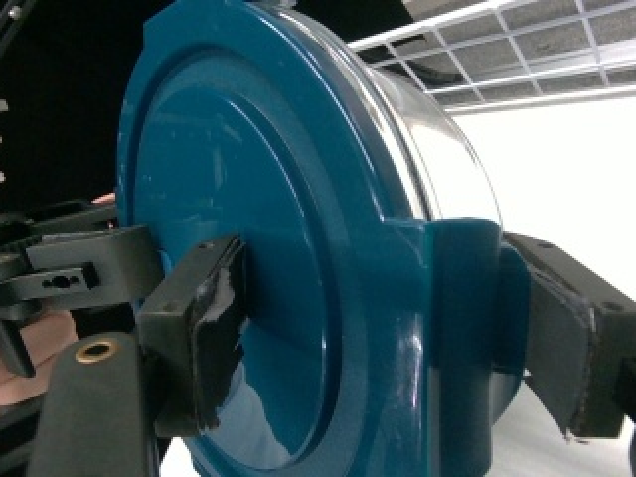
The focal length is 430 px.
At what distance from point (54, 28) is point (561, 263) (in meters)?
1.20

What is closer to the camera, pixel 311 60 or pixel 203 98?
pixel 311 60

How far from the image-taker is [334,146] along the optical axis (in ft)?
0.24

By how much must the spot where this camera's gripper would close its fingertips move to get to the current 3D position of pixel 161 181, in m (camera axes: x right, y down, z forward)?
(-0.068, -0.027, 0.043)

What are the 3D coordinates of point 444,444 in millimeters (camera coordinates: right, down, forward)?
(20, 33, 69)

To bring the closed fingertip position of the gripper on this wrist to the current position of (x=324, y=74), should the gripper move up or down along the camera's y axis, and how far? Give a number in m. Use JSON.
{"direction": "up", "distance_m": 0.035}

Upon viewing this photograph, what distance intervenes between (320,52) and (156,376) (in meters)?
0.06

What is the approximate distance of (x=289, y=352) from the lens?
9.0 cm

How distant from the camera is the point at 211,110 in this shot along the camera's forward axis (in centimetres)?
10.4

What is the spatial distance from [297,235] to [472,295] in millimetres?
33

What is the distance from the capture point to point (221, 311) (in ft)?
0.27

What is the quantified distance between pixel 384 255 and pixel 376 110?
1.01 inches

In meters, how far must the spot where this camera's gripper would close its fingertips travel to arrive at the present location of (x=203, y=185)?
0.06

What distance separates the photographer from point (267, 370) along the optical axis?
100 mm

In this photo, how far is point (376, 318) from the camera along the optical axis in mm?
73

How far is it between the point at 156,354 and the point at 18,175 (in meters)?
1.15

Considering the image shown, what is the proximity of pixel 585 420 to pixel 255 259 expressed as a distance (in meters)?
0.07

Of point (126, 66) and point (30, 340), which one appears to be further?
point (126, 66)

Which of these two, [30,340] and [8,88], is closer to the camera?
[30,340]

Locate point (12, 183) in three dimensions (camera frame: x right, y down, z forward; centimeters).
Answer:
(-69.1, -12.4, 99.7)

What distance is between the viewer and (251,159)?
9.2 cm

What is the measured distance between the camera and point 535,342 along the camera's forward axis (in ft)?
0.26

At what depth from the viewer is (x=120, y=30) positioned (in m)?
1.09

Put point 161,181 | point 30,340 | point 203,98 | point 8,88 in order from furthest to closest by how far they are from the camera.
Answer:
point 8,88, point 30,340, point 161,181, point 203,98

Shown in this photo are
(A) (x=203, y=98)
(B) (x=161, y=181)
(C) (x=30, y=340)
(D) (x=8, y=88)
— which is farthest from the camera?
(D) (x=8, y=88)

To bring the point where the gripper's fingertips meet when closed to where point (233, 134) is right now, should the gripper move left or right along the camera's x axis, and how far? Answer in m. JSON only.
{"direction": "left", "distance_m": 0.031}

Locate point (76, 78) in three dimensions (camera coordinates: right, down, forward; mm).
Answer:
(-572, -380, 1038)
